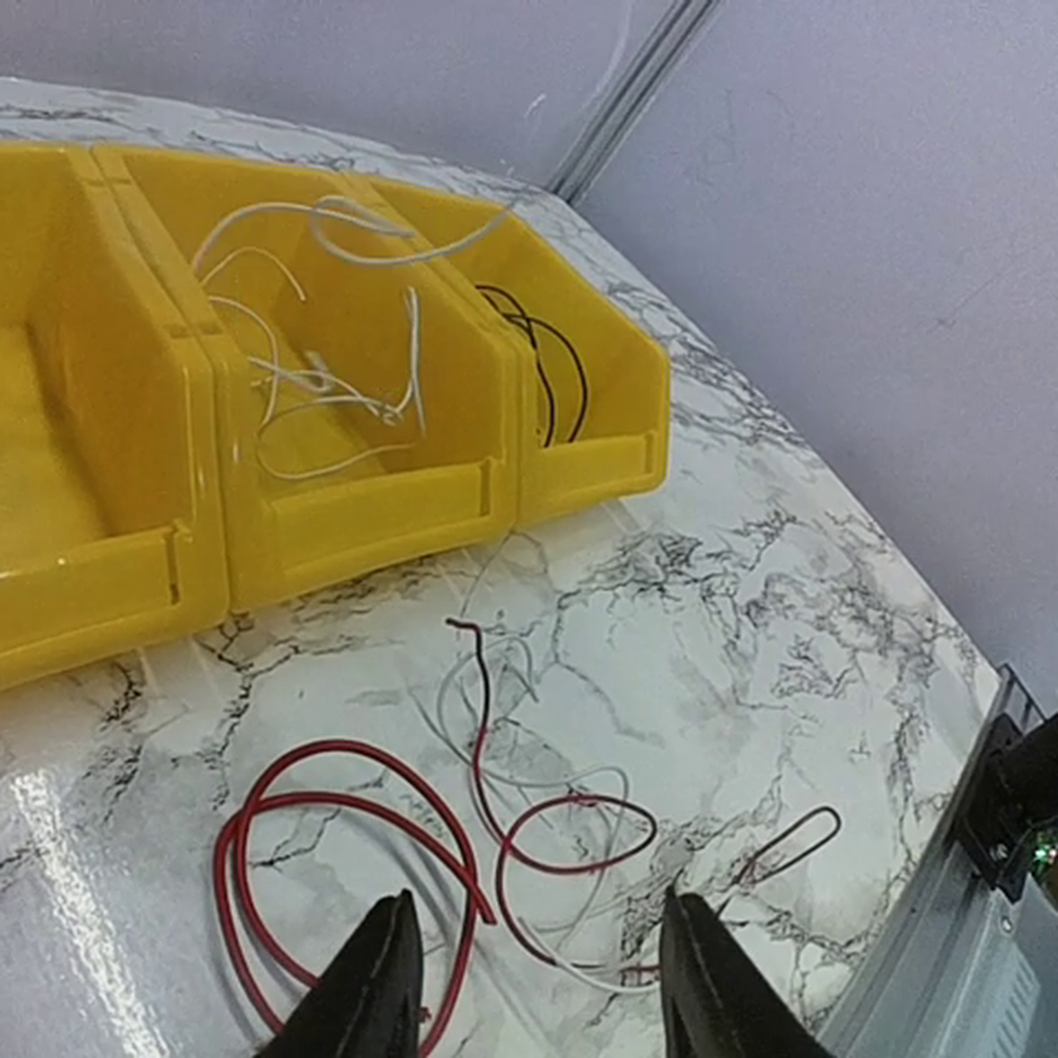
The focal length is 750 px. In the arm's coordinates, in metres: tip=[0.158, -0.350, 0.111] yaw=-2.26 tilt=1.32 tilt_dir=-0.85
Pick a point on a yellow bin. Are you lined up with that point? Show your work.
Yellow bin: at (18, 508)
Going straight down, the gripper lands at: (320, 1027)
Error right in the picture ≈ -0.128 m
Error up in the picture ≈ 0.119 m
Picture right, in the arm's axes = (cos(yaw), sin(yaw)) = (cos(-2.26), sin(-2.26)) = (-0.636, -0.772)
Picture up, in the arm's axes = (-sin(yaw), cos(yaw)) = (0.772, -0.636)
Move = error right × picture right + error up × picture up = -0.128 × (-0.636, -0.772) + 0.119 × (0.772, -0.636) = (0.173, 0.023) m
Target = tip + move = (0.158, -0.350) + (0.173, 0.023) = (0.331, -0.327) m
Distance to move = √(0.173² + 0.023²) = 0.175 m
Lined up (within 0.02 m)? 0.175 ≥ 0.02, so no
